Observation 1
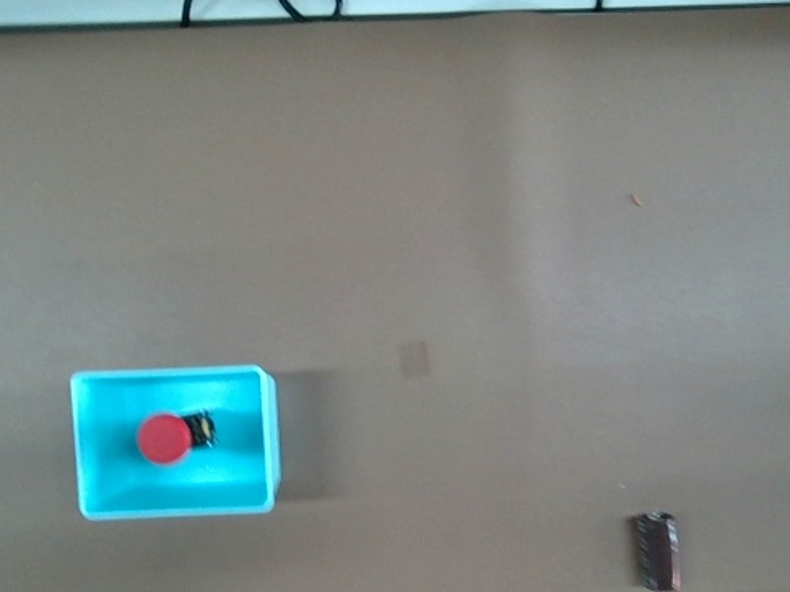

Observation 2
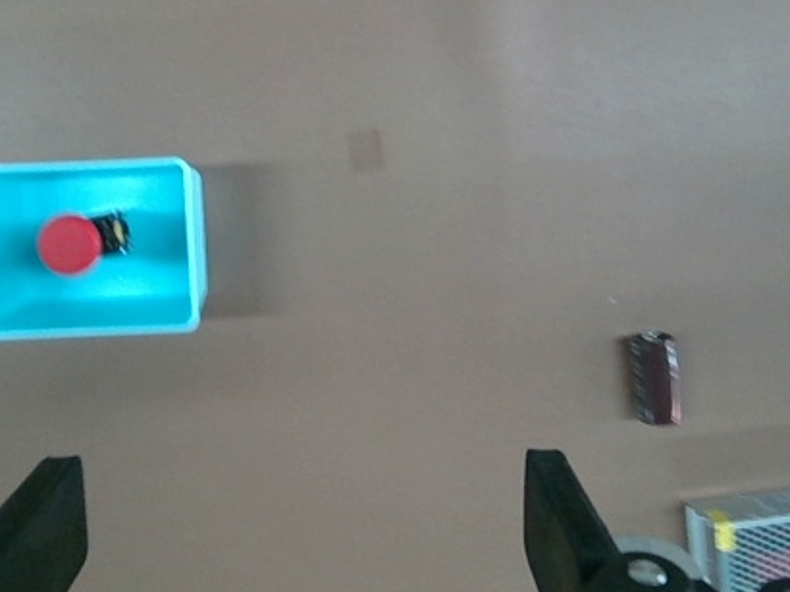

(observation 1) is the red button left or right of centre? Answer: Left.
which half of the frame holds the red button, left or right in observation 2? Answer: Left.
